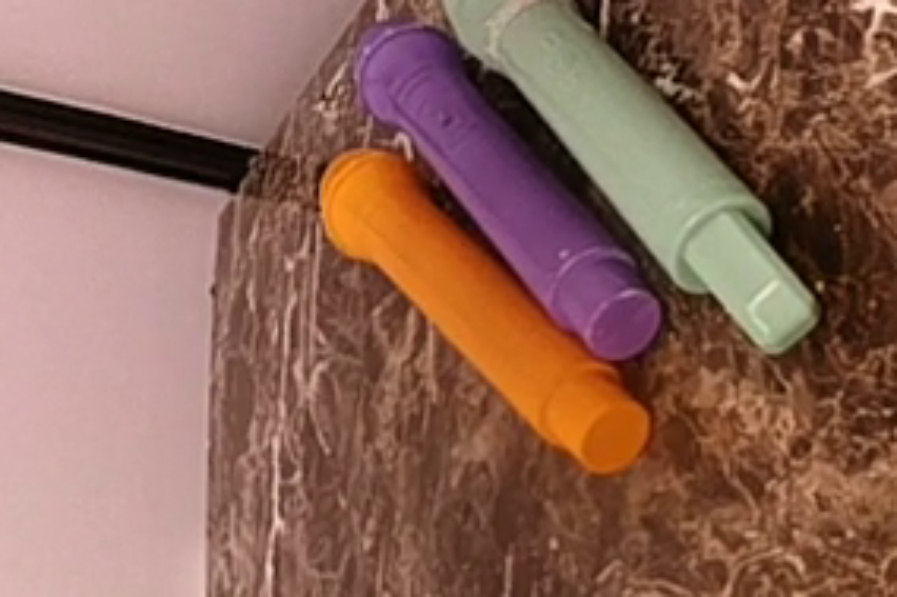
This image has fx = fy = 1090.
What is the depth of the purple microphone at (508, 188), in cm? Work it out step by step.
Actual size ≈ 3.1 cm
Edge pixels: (474, 219), (538, 162)
Apparent size = √((538 - 474)² + (219 - 162)²) = 86 px
Distance from the camera = focal length × actual size / apparent size = 1090 × 3.1 / 86 = 39.3 cm
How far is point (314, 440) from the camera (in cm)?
56.2
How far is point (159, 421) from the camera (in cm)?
75.8
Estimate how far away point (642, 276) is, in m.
0.326
